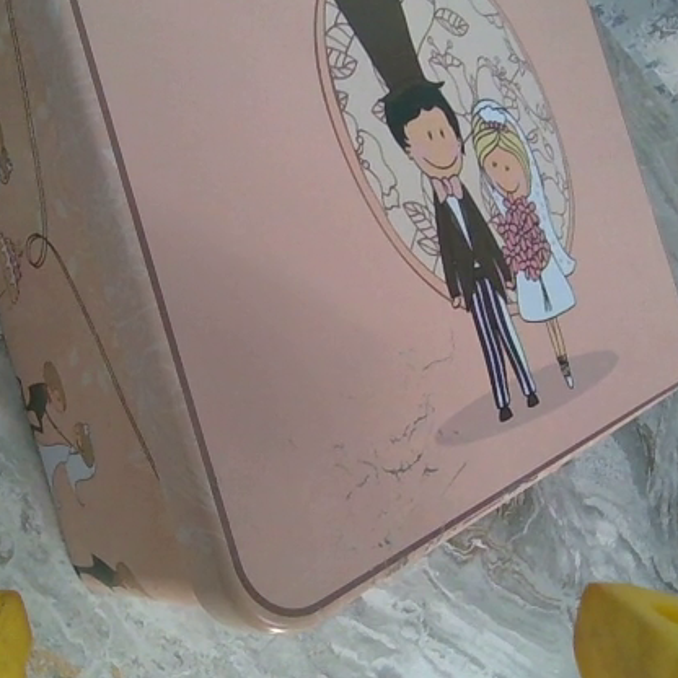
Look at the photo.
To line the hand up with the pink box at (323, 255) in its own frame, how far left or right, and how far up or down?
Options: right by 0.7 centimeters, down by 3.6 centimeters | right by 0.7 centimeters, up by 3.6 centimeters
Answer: right by 0.7 centimeters, up by 3.6 centimeters
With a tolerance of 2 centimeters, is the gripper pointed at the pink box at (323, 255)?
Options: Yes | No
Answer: No
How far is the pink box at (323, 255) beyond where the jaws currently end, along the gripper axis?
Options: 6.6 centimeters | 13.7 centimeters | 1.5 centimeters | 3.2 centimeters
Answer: 6.6 centimeters
